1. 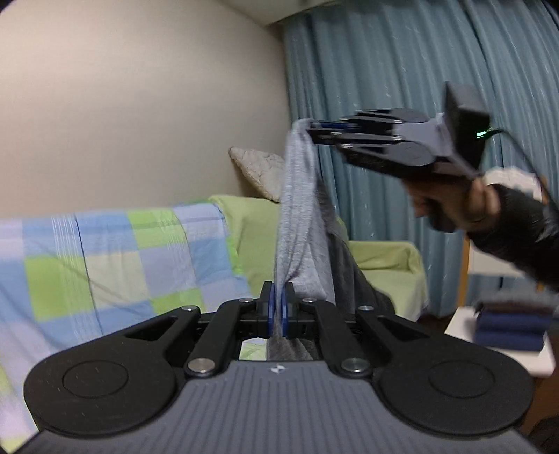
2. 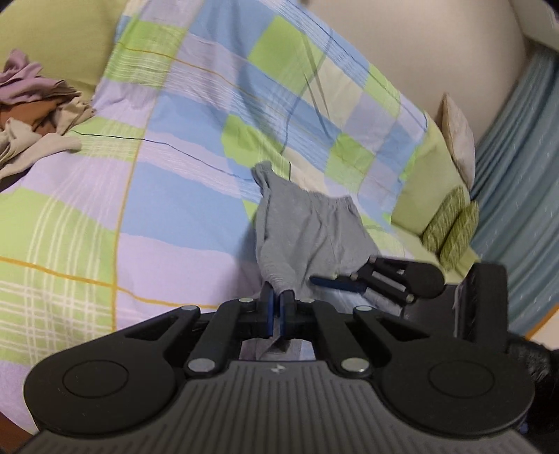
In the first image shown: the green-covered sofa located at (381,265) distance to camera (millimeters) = 1485
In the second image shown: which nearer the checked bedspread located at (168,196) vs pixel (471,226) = checked bedspread located at (168,196)
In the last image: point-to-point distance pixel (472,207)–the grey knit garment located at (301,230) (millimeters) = 1124
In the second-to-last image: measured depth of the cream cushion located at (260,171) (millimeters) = 1339
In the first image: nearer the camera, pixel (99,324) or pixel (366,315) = pixel (366,315)
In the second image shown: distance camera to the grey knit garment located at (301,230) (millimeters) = 406
